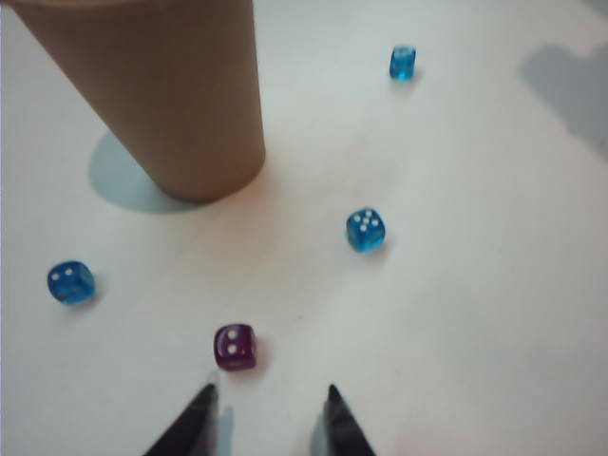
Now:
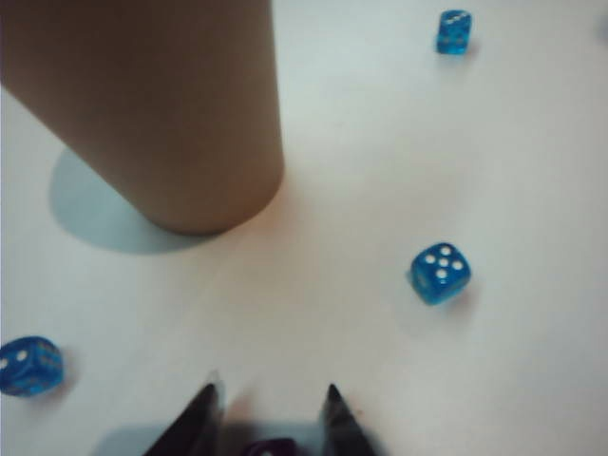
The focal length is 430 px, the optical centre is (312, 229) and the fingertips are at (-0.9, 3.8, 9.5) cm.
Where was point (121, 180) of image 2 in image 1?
[143, 153]
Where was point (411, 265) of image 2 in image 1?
[346, 224]
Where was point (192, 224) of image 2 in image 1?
[191, 192]
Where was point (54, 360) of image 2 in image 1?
[90, 279]
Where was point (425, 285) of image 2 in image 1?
[353, 237]
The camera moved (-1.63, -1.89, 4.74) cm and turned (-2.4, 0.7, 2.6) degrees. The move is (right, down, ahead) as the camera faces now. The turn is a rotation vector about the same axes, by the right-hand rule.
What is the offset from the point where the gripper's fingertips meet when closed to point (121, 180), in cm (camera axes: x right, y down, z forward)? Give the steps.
Match in image 1: (143, 153)
Lens distortion: small
Without the rotation = (143, 153) rotated by (2.4, -0.7, -2.6) degrees = (132, 142)
Disparity in y = 142 - 180 = -38 px
Pixels from centre = 142 - 229 = -87 px
Depth = (focal length × move down - pixels from centre × move ahead) / disparity = (430 × (-1.89) - (-87) × 4.74) / (-38) = (-812.7 - (-412.38)) / (-38) = -400.32 / (-38) = 10.5 cm
Right of the camera = (x - centre x) × depth / focal length = (121 - 312) × 10.5 / 430 = -4.7 cm
Down from the camera = (y - centre y) × depth / focal length = (180 - 229) × 10.5 / 430 = -1.2 cm
Offset = (right, down, depth) - fingertips = (-4.7, -1.2, 10.5) - (-0.9, 3.8, 9.5) = (-3.8, -5.0, 1.0) cm
Would closing now pinch that exact spot? no
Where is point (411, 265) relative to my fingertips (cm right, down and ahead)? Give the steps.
Match in image 1: (346, 224)
Lens distortion: small
Without the rotation = (346, 224) rotated by (2.4, -0.7, -2.6) degrees = (340, 205)
Disparity in x = 340 - 411 = -71 px
Pixels from centre = 340 - 312 = 28 px
Depth = (focal length × move right - pixels from centre × move ahead) / disparity = (430 × (-1.63) - 28 × 4.74) / (-71) = (-700.9 - 132.72) / (-71) = -833.62 / (-71) = 11.7 cm
Right of the camera = (x - centre x) × depth / focal length = (411 - 312) × 11.7 / 430 = 2.7 cm
Down from the camera = (y - centre y) × depth / focal length = (265 - 229) × 11.7 / 430 = 1.0 cm
Offset = (right, down, depth) - fingertips = (2.7, 1.0, 11.7) - (-0.9, 3.8, 9.5) = (3.6, -2.8, 2.2) cm
Would closing now pinch that exact spot? no
